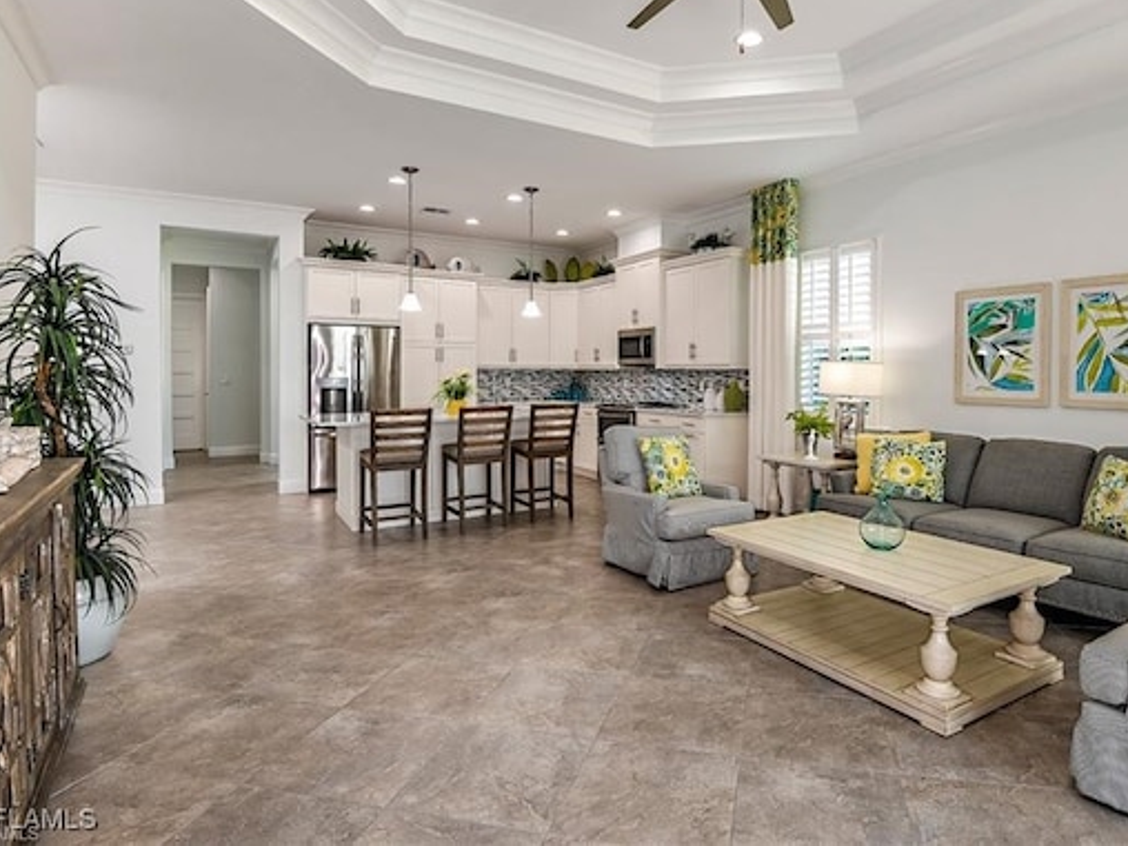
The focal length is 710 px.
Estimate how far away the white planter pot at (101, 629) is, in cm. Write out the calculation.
Endpoints: (84, 581), (85, 667)
Real size ≈ 37.5 cm
Size in the image = sqrt((85 - 84)^2 + (667 - 581)^2) = 86 px
Depth = focal length * real size / size in the image = 710 * 37.5 / 86 = 309.6 cm
